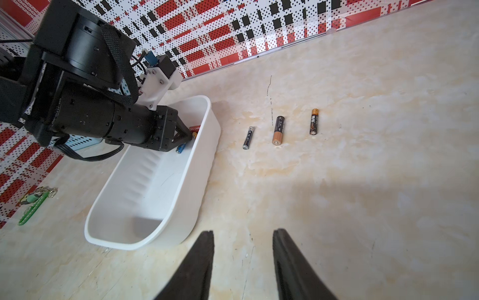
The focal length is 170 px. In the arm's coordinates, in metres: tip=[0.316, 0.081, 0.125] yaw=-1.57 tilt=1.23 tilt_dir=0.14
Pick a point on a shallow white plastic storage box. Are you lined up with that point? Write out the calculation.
Shallow white plastic storage box: pixel (145, 207)
Going straight down, the gripper lands at: (282, 275)
Error right in the picture ≈ -0.227 m
Error up in the picture ≈ 0.100 m
Picture right, in the arm's axes = (cos(yaw), sin(yaw)) = (cos(-1.57), sin(-1.57)) = (0.001, -1.000)
Picture up, in the arm's axes = (-sin(yaw), cos(yaw)) = (1.000, 0.001)
Move = error right * picture right + error up * picture up = -0.227 * (0.001, -1.000) + 0.100 * (1.000, 0.001) = (0.100, 0.227) m
Target = tip + move = (0.316, 0.081) + (0.100, 0.227) = (0.416, 0.308) m
Distance to move = sqrt(0.100^2 + 0.227^2) = 0.248 m
Lined up (within 0.02 m)? 0.248 >= 0.02, so no
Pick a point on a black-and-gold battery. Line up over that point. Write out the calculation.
Black-and-gold battery: pixel (315, 114)
Going straight down, the gripper lands at: (282, 275)
Error right in the picture ≈ 0.086 m
Error up in the picture ≈ 0.191 m
Picture right, in the arm's axes = (cos(yaw), sin(yaw)) = (cos(-1.57), sin(-1.57)) = (0.001, -1.000)
Picture up, in the arm's axes = (-sin(yaw), cos(yaw)) = (1.000, 0.001)
Move = error right * picture right + error up * picture up = 0.086 * (0.001, -1.000) + 0.191 * (1.000, 0.001) = (0.191, -0.086) m
Target = tip + move = (0.316, 0.081) + (0.191, -0.086) = (0.507, -0.005) m
Distance to move = sqrt(0.191^2 + (-0.086)^2) = 0.209 m
Already lined up (within 0.02 m)? 0.209 >= 0.02, so no
